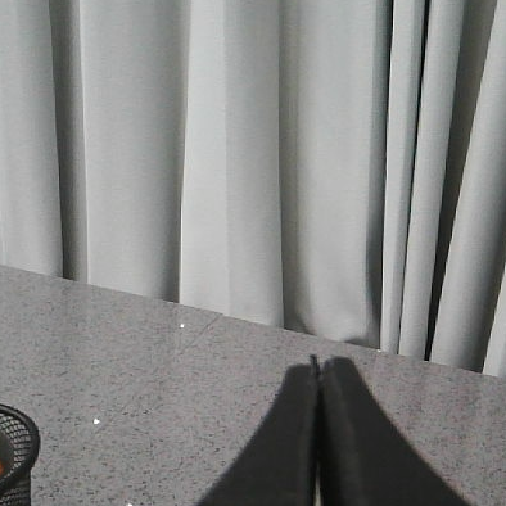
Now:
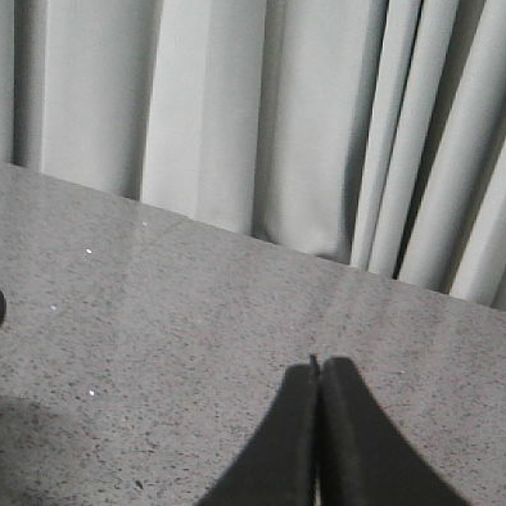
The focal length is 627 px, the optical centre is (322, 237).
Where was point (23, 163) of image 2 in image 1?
[72, 277]
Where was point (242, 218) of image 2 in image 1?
[273, 311]
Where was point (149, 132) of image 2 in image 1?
[183, 238]
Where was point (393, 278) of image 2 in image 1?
[424, 359]
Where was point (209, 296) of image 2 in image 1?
[242, 395]
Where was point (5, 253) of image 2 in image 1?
[54, 369]
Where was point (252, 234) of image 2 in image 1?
[284, 326]
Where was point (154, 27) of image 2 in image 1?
[181, 144]
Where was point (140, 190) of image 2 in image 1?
[178, 293]
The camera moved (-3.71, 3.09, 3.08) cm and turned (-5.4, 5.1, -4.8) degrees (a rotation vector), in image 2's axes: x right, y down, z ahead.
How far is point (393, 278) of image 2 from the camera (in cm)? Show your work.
Same point in image 1: (424, 359)
Lens distortion: small
Without the rotation = (424, 359) rotated by (5.4, -5.1, 4.8) degrees = (359, 303)
Disparity in x = 359 − 393 = -34 px
Pixels from centre = 359 − 322 = 37 px
Depth = (focal length × move right − pixels from centre × move ahead) / disparity = (627 × (-3.71) − 37 × 3.08) / (-34) = (-2326.17 − 113.96) / (-34) = -2440.13 / (-34) = 71.8 cm
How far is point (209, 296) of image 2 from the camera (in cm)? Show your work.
Same point in image 1: (242, 395)
Lens distortion: small
Without the rotation = (242, 395) rotated by (5.4, -5.1, 4.8) degrees = (176, 326)
Disparity in x = 176 − 209 = -33 px
Pixels from centre = 176 − 322 = -146 px
Depth = (focal length × move right − pixels from centre × move ahead) / disparity = (627 × (-3.71) − (-146) × 3.08) / (-33) = (-2326.17 − (-449.68)) / (-33) = -1876.49 / (-33) = 56.9 cm
